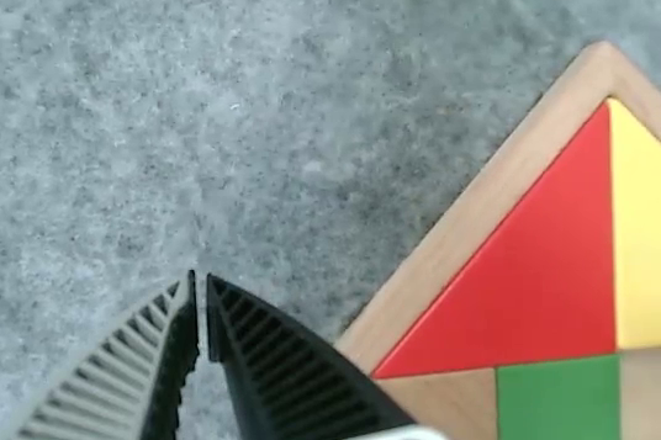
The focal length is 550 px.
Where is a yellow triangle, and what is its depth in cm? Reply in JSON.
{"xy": [634, 146], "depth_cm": 14.7}
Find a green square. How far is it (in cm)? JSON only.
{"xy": [558, 407], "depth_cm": 15.0}
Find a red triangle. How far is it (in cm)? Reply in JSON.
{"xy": [530, 300], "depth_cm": 14.9}
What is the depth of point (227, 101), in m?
0.15
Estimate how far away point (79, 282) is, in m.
0.15
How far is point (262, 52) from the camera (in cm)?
14.7
